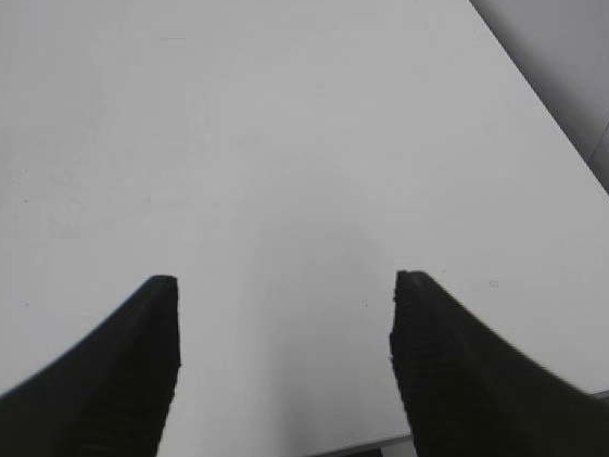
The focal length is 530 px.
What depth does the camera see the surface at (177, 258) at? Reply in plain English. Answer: Close to 41.0 cm.
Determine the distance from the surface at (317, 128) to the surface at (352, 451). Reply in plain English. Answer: ~27.0 cm
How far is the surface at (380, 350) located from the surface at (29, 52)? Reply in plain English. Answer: I'd say 48.2 cm.
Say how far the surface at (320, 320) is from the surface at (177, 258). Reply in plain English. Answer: 12.1 cm or so.
